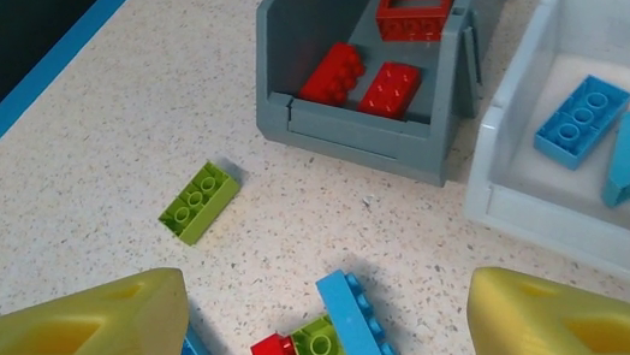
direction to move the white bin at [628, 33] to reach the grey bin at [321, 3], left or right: left
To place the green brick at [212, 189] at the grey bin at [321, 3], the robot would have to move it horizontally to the right in the image.
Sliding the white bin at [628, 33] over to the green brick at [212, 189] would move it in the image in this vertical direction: down.
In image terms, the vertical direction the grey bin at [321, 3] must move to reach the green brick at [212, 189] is down.
